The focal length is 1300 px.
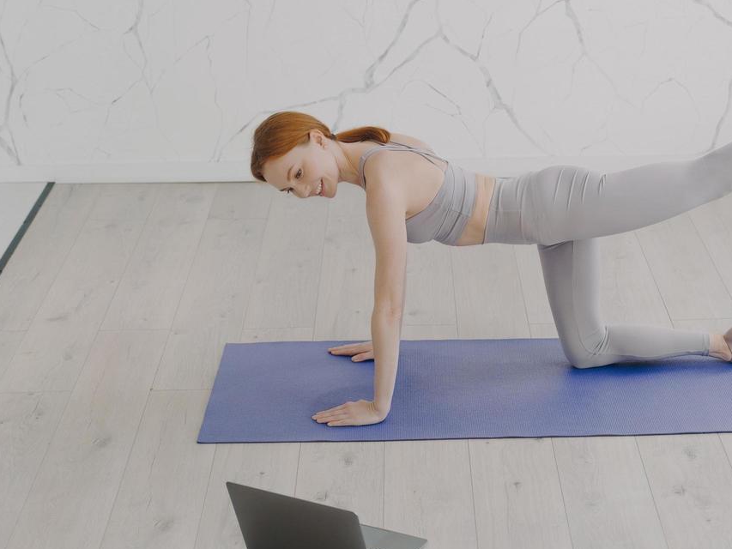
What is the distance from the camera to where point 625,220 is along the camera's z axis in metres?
2.64

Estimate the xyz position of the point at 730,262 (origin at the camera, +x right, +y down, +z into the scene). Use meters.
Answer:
(1.00, -0.03, 3.49)

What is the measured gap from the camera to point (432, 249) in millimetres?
3647

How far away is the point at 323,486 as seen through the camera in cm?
259

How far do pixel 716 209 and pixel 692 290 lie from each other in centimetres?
59

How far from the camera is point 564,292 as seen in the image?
2820mm

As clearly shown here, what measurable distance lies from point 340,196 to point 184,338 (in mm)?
1006

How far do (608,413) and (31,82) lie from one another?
7.25 feet

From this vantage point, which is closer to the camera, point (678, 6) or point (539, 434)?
point (539, 434)

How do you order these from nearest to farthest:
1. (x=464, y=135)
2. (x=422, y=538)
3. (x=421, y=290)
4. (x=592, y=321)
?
(x=422, y=538), (x=592, y=321), (x=421, y=290), (x=464, y=135)

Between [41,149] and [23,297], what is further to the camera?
[41,149]

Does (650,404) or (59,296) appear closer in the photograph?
(650,404)

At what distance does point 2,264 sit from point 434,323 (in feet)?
4.09

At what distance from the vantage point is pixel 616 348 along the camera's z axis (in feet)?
9.50

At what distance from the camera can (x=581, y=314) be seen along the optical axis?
2.84 meters

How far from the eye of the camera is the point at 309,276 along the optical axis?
11.5ft

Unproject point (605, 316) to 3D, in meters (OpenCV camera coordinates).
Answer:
(0.59, 0.11, 3.20)

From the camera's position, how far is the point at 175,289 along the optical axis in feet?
11.3

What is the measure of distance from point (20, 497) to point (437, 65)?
196 centimetres

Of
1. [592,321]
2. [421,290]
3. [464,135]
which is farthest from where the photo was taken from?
[464,135]

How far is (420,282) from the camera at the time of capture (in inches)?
136

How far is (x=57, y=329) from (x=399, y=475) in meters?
1.09

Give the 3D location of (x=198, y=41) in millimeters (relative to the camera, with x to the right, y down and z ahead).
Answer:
(-512, -715, 3996)
